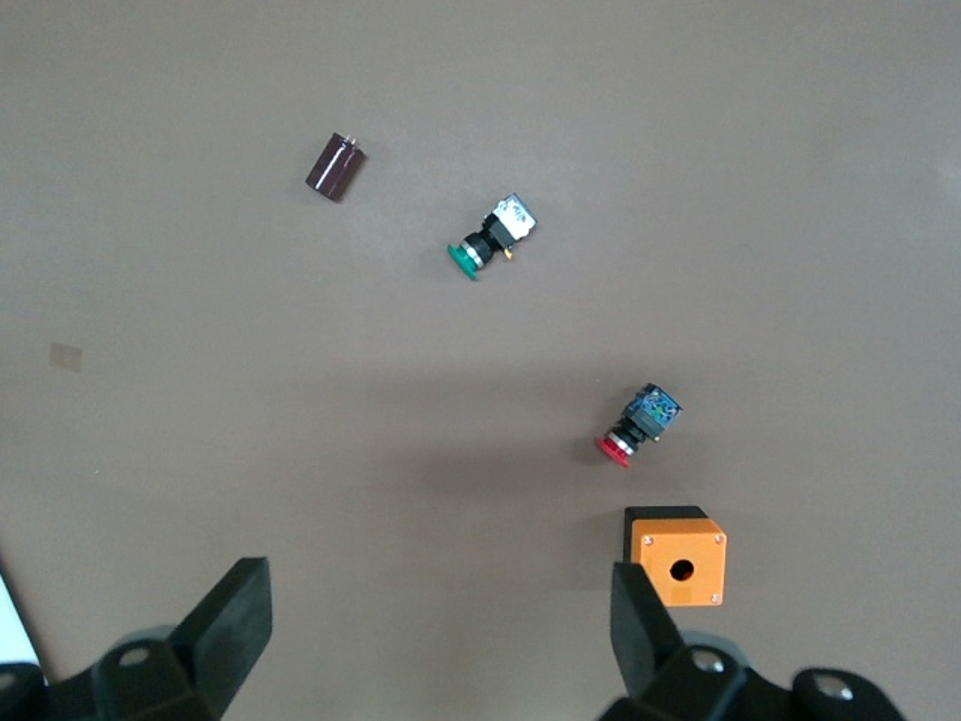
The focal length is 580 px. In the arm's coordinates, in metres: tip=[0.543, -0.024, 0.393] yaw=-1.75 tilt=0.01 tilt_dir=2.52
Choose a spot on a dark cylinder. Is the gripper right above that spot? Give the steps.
Dark cylinder: pixel (337, 165)
Spot straight below the gripper: (471, 372)
Gap right in the image ≈ -0.113 m
Gap up in the image ≈ 0.187 m
Image right, in the arm's axes = (cos(yaw), sin(yaw)) = (cos(-1.75), sin(-1.75)) = (-0.178, -0.984)
Image up, in the arm's axes = (-sin(yaw), cos(yaw)) = (0.984, -0.178)
Move = gap right · image right + gap up · image up = -0.113 · (-0.178, -0.984) + 0.187 · (0.984, -0.178) = (0.204, 0.078) m
New position = tip + move = (0.543, -0.024) + (0.204, 0.078) = (0.747, 0.054) m
Length of the move = √(0.204² + 0.078²) = 0.218 m
Lined up (within 0.02 m)? 0.218 ≥ 0.02, so no
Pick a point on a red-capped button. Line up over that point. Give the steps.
Red-capped button: pixel (637, 424)
Spot straight below the gripper: (471, 372)
Gap right in the image ≈ 0.155 m
Gap up in the image ≈ -0.047 m
Image right, in the arm's axes = (cos(yaw), sin(yaw)) = (cos(-1.75), sin(-1.75)) = (-0.178, -0.984)
Image up, in the arm's axes = (-sin(yaw), cos(yaw)) = (0.984, -0.178)
Move = gap right · image right + gap up · image up = 0.155 · (-0.178, -0.984) + (-0.047) · (0.984, -0.178) = (-0.074, -0.144) m
New position = tip + move = (0.543, -0.024) + (-0.074, -0.144) = (0.469, -0.168) m
Length of the move = √((-0.074)² + (-0.144)²) = 0.162 m
Already lined up (within 0.02 m)? 0.162 ≥ 0.02, so no
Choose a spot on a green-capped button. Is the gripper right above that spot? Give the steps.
Green-capped button: pixel (494, 238)
Spot straight below the gripper: (471, 372)
Gap right in the image ≈ 0.023 m
Gap up in the image ≈ 0.123 m
Image right, in the arm's axes = (cos(yaw), sin(yaw)) = (cos(-1.75), sin(-1.75)) = (-0.178, -0.984)
Image up, in the arm's axes = (-sin(yaw), cos(yaw)) = (0.984, -0.178)
Move = gap right · image right + gap up · image up = 0.023 · (-0.178, -0.984) + 0.123 · (0.984, -0.178) = (0.117, -0.045) m
New position = tip + move = (0.543, -0.024) + (0.117, -0.045) = (0.660, -0.069) m
Length of the move = √(0.117² + (-0.045)²) = 0.125 m
Lined up (within 0.02 m)? 0.125 ≥ 0.02, so no
